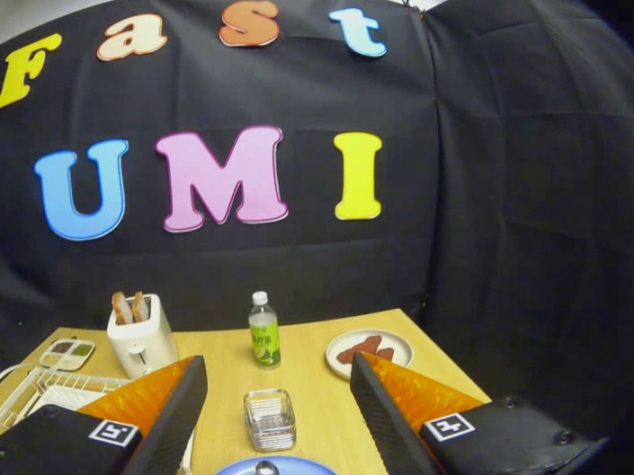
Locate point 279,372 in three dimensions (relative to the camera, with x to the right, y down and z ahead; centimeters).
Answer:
(-7.8, 35.3, 60.2)

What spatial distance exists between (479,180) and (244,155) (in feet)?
2.51

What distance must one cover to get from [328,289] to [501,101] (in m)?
0.95

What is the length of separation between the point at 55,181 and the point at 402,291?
4.069ft

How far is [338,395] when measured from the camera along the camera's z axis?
1.702 feet

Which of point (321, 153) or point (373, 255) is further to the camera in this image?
point (373, 255)

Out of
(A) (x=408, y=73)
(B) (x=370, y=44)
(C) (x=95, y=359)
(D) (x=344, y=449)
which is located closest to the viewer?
(D) (x=344, y=449)

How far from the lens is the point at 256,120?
2.475 ft

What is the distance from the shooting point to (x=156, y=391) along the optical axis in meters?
0.09

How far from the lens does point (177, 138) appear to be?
68.9 cm

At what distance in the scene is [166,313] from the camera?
77.8cm

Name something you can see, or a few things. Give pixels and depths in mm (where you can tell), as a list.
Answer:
- small wire basket [269,420]
- white dish rack [43,392]
- white toaster [142,337]: 477 mm
- divided tray [67,351]: 526 mm
- green bottle [263,331]: 571 mm

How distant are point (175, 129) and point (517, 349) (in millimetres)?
1324

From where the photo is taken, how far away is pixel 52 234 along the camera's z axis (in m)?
0.61

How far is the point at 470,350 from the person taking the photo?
0.92 meters

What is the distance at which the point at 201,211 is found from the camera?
0.76 m

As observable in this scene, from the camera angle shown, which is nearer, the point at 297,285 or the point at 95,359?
the point at 95,359

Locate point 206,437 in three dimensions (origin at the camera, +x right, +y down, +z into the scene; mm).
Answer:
(-183, 416, 381)
